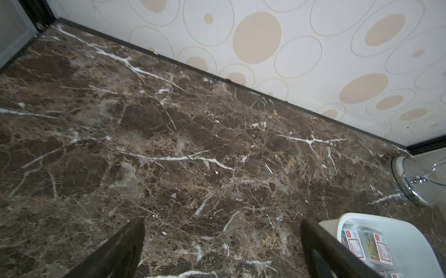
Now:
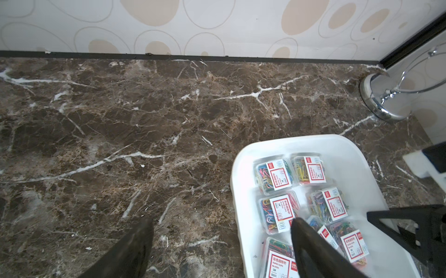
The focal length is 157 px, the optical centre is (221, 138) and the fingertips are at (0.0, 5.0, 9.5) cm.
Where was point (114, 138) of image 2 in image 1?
[198, 140]
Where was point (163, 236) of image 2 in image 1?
[225, 245]
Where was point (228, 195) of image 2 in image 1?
[281, 225]
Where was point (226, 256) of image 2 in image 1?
out of view
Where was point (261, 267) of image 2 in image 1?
out of view
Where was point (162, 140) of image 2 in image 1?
[234, 155]
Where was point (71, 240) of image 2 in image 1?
[151, 219]
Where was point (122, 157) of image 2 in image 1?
[201, 159]
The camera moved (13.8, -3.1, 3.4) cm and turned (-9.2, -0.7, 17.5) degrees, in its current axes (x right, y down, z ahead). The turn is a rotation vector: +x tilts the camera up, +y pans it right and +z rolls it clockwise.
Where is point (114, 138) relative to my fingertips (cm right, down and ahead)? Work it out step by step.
Same point in image 1: (198, 140)
Lens distortion: small
Without the rotation = (198, 140) rotated by (9.2, 0.7, -17.5) degrees = (198, 122)
Disparity in x = 198 - 114 = 84 px
Pixels from centre = 198 - 221 = -23 px
Depth = (focal length * move right - pixels from centre * move ahead) / disparity = (157 * 13.8 - (-23) * 3.4) / 84 = (2166.6 - (-78.2)) / 84 = 2244.8 / 84 = 26.7 cm
Right of the camera = (x - centre x) * depth / focal length = (114 - 221) * 26.7 / 157 = -18.2 cm
Down from the camera = (y - centre y) * depth / focal length = (138 - 138) * 26.7 / 157 = 0.0 cm
From the fingertips = (right, down, depth) - fingertips = (-18.2, 0.0, 26.7) - (0.0, 5.0, 9.5) = (-18.2, -5.0, 17.2) cm
Would closing now pinch that exact spot? no
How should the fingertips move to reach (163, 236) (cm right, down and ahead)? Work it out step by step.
Same point in image 1: (225, 245)
Lens distortion: small
Without the rotation = (225, 245) rotated by (9.2, 0.7, -17.5) degrees = (252, 206)
Disparity in x = 252 - 163 = 89 px
Pixels from centre = 252 - 221 = 31 px
Depth = (focal length * move right - pixels from centre * move ahead) / disparity = (157 * 13.8 - 31 * 3.4) / 89 = (2166.6 - 105.4) / 89 = 2061.2 / 89 = 23.2 cm
Right of the camera ≈ -8.5 cm
Down from the camera ≈ 13.7 cm
From the fingertips = (right, down, depth) - fingertips = (-8.5, 13.7, 23.2) - (0.0, 5.0, 9.5) = (-8.5, 8.7, 13.7) cm
Would closing now pinch that exact spot? no
